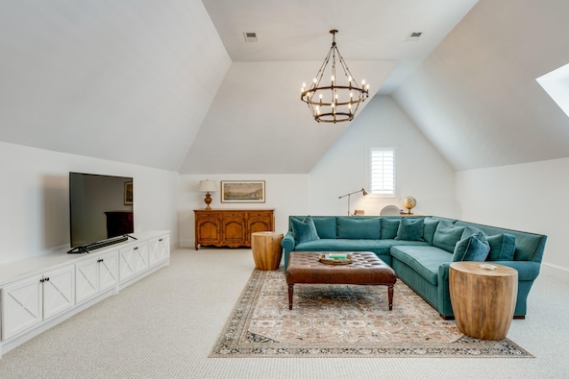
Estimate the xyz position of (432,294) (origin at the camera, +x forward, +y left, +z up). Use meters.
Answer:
(3.91, -1.62, -1.15)

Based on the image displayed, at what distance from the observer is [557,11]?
3.45 metres

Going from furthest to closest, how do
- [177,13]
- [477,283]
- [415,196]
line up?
1. [415,196]
2. [177,13]
3. [477,283]

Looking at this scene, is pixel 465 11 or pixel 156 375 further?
pixel 465 11

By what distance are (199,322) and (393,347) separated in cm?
187

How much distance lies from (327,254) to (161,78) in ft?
10.4

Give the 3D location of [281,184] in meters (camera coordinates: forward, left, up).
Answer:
(8.42, 0.08, 0.11)

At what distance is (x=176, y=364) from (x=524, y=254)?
11.6ft

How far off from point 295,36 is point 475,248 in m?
3.51

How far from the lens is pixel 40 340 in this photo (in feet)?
10.4

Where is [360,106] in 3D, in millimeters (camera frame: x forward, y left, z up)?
(7396, -1580, 1726)

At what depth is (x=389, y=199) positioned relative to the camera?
8503 mm

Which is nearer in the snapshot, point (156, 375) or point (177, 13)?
point (156, 375)

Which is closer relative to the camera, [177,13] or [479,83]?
[177,13]

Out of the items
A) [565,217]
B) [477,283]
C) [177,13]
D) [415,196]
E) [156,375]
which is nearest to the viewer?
[156,375]

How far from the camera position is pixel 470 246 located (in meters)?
3.66

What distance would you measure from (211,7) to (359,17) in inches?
70.6

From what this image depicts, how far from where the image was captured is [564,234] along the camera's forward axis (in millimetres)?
5068

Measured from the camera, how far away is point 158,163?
22.8 ft

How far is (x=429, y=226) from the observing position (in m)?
5.72

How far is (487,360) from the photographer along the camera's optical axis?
8.99 feet

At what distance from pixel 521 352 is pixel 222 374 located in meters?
2.37

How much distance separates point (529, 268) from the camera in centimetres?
356
